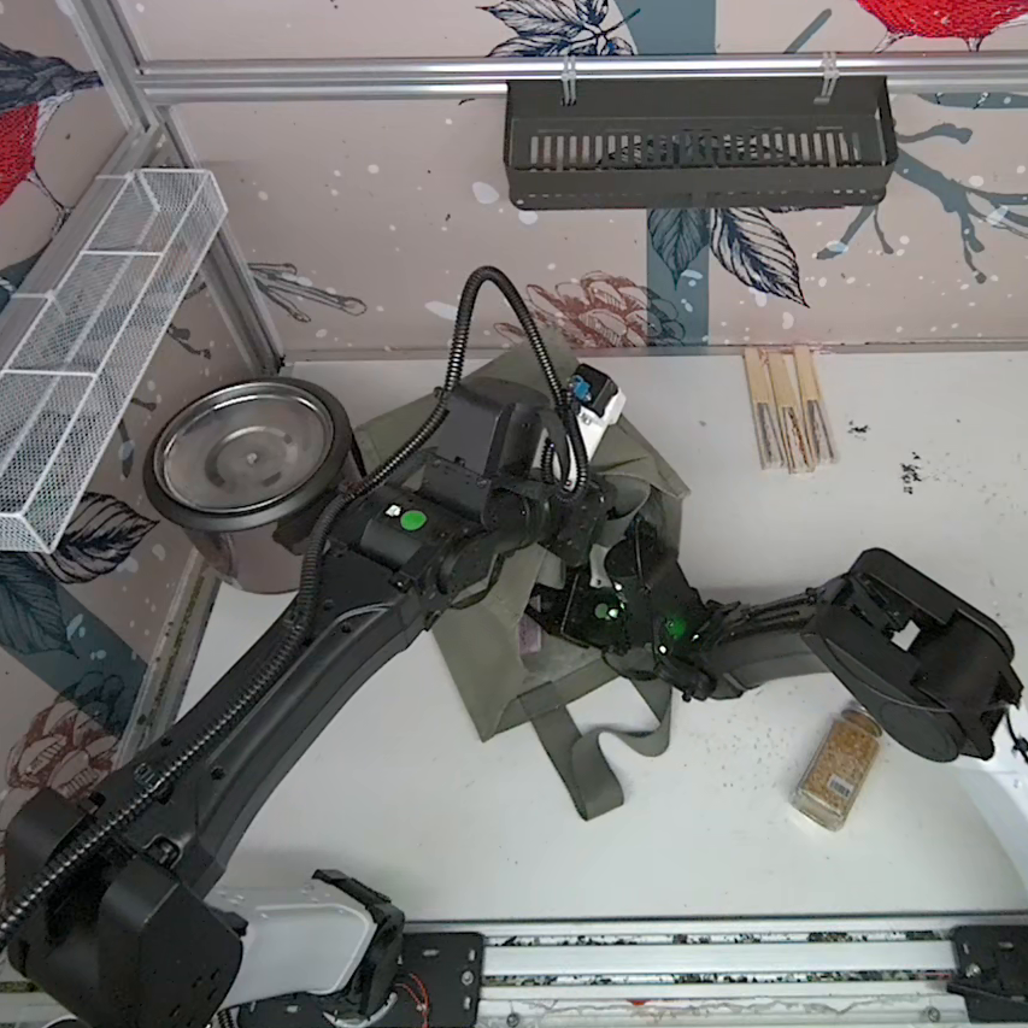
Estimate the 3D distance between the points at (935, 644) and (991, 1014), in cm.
36.4
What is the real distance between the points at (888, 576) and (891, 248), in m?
0.66
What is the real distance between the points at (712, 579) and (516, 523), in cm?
46.9
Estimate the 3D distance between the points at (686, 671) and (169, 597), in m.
0.65
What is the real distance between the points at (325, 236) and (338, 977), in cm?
83.0
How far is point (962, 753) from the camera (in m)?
0.58
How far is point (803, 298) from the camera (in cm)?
122.4
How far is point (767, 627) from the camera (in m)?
0.70
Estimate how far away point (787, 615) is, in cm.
67.9
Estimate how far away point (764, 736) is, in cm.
88.9
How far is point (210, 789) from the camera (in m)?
0.42
